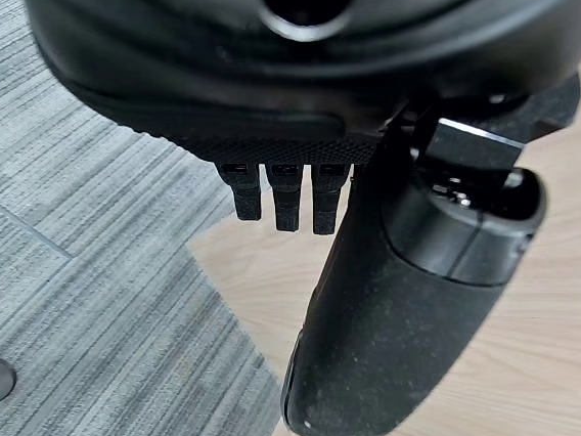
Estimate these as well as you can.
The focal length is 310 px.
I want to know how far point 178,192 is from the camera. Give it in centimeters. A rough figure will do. Depth: 69 centimeters.
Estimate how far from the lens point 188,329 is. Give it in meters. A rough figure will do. It's about 0.64 meters away.
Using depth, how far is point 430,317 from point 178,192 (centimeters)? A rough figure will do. ~69 centimeters
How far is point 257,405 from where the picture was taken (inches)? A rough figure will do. Point 257,405 sits about 27 inches away.
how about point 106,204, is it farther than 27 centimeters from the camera yes
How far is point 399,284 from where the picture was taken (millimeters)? Its depth is about 61 millimeters.
